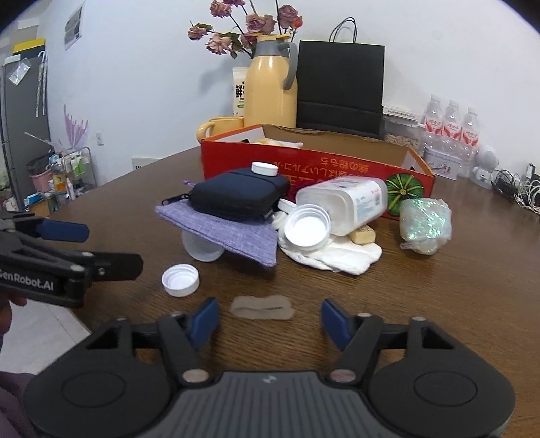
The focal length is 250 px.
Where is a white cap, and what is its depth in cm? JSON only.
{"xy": [181, 279], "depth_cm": 18.8}
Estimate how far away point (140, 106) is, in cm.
101.9
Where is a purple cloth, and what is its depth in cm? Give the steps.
Position in the image: (252, 239)
Edge pixels: (171, 203), (276, 248)
Span in the image = √((276 − 171)² + (248 − 203)²) = 114 px
Real span ≈ 9.3 cm
Depth = focal length × real span ÷ span in the image = 250 × 9.3 ÷ 114 = 20.4 cm
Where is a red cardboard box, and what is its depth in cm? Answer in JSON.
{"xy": [329, 155], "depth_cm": 28.6}
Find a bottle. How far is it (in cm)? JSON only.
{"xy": [434, 111], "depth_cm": 54.8}
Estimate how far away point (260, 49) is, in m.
0.494
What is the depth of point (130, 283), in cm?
19.2
